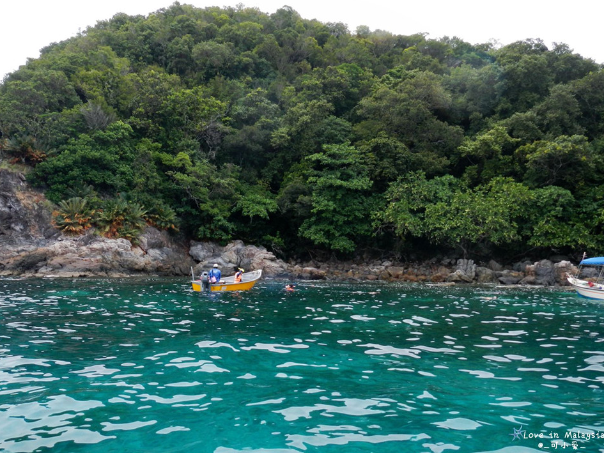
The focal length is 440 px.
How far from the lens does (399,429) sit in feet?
19.2

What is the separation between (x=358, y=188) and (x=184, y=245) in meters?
15.9

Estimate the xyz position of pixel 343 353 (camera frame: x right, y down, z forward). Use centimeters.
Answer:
(96, 294, 1011)

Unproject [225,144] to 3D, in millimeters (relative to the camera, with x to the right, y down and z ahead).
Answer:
(-7363, -7912, 42802)

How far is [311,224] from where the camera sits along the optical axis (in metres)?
37.8

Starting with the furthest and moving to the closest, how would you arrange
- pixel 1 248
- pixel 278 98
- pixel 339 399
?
pixel 278 98 → pixel 1 248 → pixel 339 399

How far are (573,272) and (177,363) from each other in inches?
1189

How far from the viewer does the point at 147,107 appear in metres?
40.5

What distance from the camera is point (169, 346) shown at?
34.5ft

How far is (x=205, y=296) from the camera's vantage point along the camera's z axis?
21278 millimetres

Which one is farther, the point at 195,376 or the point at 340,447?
the point at 195,376

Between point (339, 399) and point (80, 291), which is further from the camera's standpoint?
point (80, 291)

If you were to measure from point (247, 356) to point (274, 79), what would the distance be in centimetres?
4973

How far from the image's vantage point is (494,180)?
117ft

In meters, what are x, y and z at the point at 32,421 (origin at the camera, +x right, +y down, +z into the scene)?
(-3.66, 2.65, 5.96)

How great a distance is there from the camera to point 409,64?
1984 inches

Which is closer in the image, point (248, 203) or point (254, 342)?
point (254, 342)

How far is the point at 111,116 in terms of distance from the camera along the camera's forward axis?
37851 millimetres

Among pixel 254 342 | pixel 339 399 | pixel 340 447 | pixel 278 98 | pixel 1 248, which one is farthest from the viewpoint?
pixel 278 98

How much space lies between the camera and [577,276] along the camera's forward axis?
28.8 meters

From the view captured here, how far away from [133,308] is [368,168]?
2603 centimetres

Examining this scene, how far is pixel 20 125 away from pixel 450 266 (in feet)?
120

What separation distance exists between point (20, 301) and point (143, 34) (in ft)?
159
